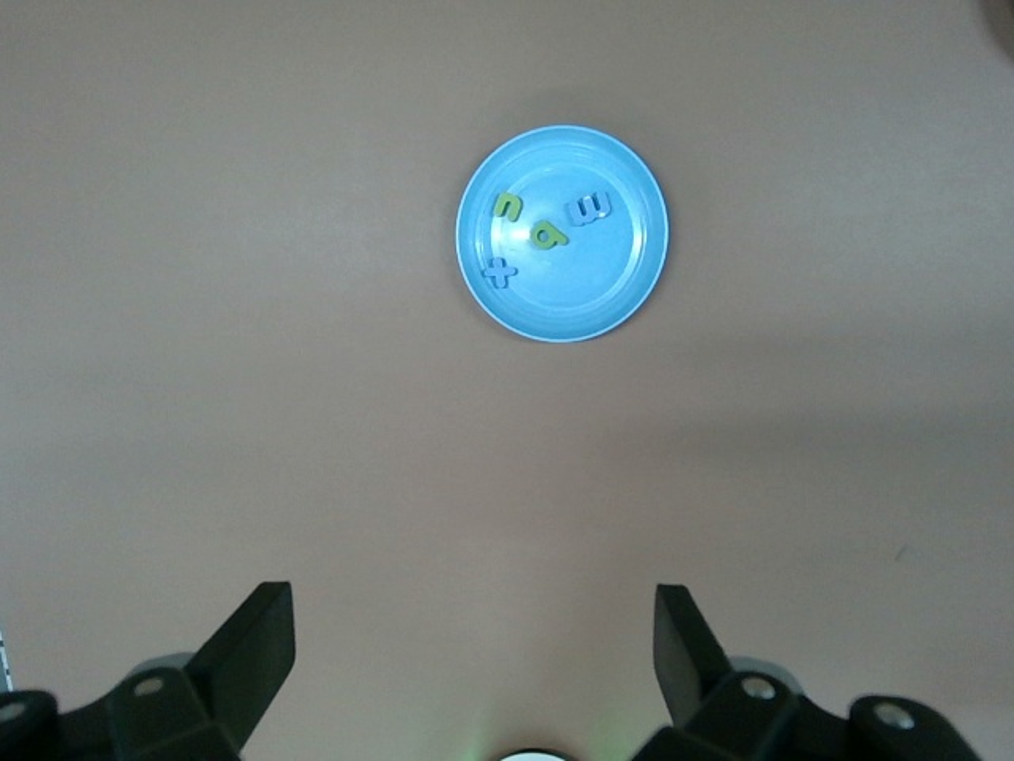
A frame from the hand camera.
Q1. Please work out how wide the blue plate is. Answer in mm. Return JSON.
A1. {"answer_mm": 200}

